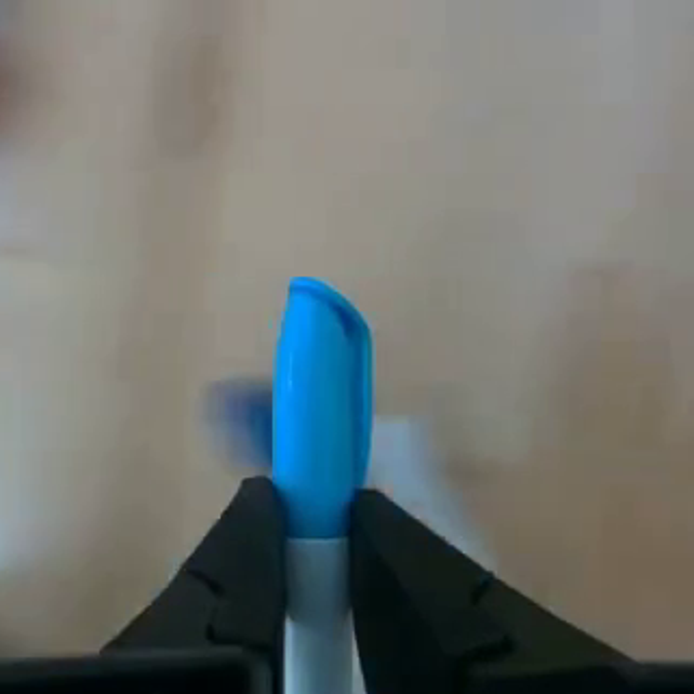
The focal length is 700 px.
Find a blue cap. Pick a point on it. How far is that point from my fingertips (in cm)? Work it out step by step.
Where the fingertips would meet: at (326, 518), depth ≈ 11.0 cm
Blue cap: at (325, 336), depth ≈ 9.7 cm
Forward = object depth - fingertip depth = 9.7 - 11.0 = -1.3 cm
Right of the fingertips ≈ -0.1 cm
Down from the fingertips ≈ -2.7 cm
Total distance = sqrt(forward^2 + right^2 + down^2) = sqrt((-1.3)^2 + (-0.1)^2 + (-2.7)^2) = 3.0 cm
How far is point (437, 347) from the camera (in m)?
0.164
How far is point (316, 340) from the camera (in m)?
0.098
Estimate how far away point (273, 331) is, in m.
0.180
